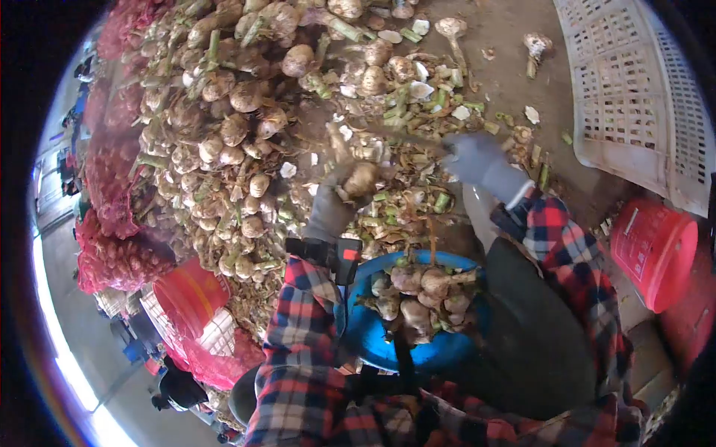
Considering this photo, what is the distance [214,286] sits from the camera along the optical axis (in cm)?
60.7

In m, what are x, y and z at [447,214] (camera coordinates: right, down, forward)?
(0.142, -0.020, 0.458)

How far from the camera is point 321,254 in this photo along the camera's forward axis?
31.4cm

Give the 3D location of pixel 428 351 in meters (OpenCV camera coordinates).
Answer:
(0.136, 0.345, 0.544)

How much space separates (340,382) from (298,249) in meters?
0.191

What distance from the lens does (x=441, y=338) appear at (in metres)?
0.553

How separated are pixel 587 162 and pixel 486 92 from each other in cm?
28.5

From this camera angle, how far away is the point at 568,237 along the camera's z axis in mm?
207

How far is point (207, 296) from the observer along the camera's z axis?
1.852ft

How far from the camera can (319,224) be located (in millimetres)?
317

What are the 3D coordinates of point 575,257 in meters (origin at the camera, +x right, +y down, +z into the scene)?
(0.248, 0.041, 0.207)

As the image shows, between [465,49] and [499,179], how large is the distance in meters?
0.288

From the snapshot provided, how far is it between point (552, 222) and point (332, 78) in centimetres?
45.4

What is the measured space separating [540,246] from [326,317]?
30.0 cm

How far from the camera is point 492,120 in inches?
14.47

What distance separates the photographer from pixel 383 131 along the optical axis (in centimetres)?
40.8

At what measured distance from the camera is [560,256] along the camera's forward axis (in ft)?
0.720
